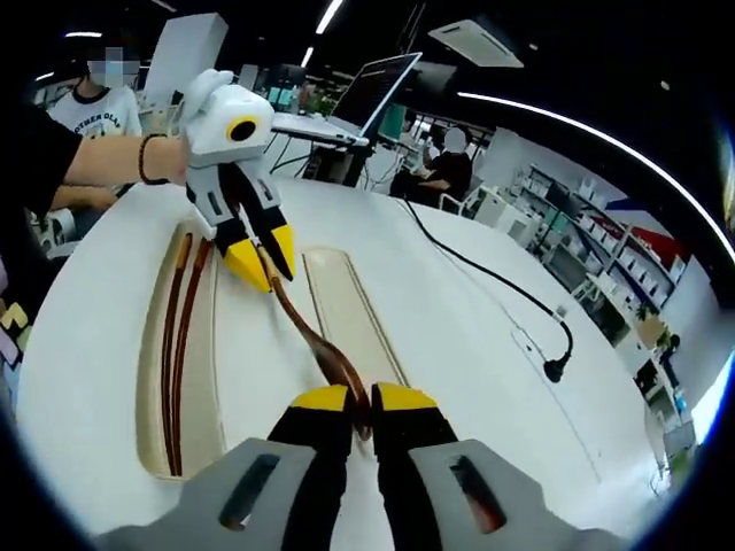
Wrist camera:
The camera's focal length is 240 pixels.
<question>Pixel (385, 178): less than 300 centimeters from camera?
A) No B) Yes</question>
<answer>B</answer>
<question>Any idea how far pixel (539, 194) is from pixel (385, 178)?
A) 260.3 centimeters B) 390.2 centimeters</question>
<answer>B</answer>
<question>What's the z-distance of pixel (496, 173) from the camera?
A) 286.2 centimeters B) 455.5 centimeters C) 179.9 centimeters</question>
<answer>B</answer>
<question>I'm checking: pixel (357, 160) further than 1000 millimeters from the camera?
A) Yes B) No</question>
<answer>B</answer>
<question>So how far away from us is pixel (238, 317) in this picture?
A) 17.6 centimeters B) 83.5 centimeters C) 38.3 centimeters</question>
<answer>A</answer>
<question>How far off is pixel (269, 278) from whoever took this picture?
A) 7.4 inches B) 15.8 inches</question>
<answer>A</answer>
